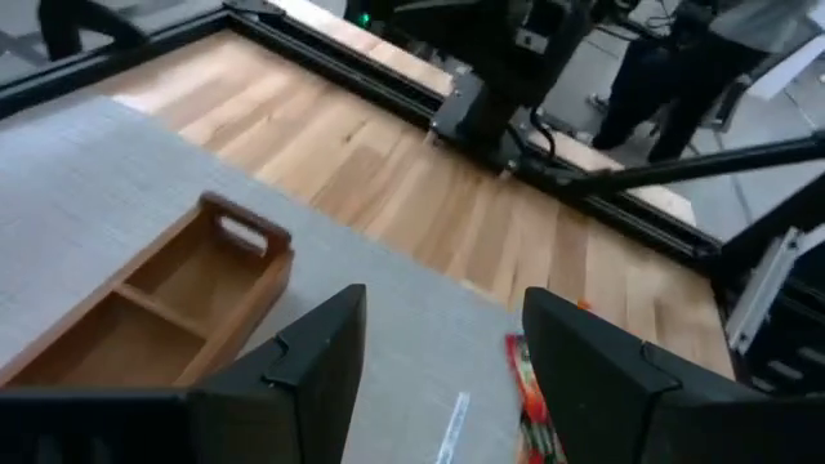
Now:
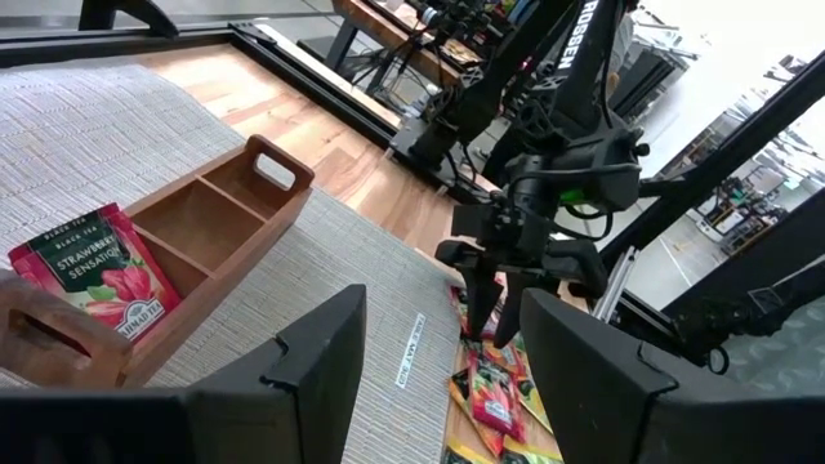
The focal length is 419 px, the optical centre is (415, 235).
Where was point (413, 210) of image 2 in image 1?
[461, 219]
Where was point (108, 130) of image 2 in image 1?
[44, 209]
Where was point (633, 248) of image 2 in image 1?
[796, 230]
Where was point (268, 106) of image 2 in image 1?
[270, 108]
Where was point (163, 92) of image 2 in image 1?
[122, 131]
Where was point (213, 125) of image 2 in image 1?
[189, 161]
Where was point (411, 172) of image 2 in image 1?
[463, 156]
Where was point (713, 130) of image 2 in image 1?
out of view
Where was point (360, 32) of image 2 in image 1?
out of view
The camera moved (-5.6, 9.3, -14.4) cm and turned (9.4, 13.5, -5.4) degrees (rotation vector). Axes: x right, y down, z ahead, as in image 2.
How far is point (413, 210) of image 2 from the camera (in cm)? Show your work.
Same point in image 1: (461, 219)
Lens distortion: small
Corrected for the turn = (461, 219) rotated by (-9.4, -13.5, 5.4) degrees = (360, 288)
Shift in y = 288 - 210 = 78 px
Pixels from centre = 288 - 235 = 53 px
Depth = (focal length * move down - pixels from centre * move ahead) / shift = (419 * 9.3 - 53 * (-14.4)) / 78 = (3896.7 - (-763.2)) / 78 = 4659.9 / 78 = 59.7 cm
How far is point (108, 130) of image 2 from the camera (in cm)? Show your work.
Same point in image 1: (44, 209)
Lens distortion: small
Corrected for the turn = (44, 209) rotated by (-9.4, -13.5, 5.4) degrees = (-179, 230)
Shift in x = -179 - 108 = -287 px
Pixels from centre = -179 - 415 = -594 px
Depth = (focal length * move right - pixels from centre * move ahead) / shift = (419 * (-5.6) - (-594) * (-14.4)) / (-287) = (-2346.4 - 8553.6) / (-287) = -10900 / (-287) = 38.0 cm
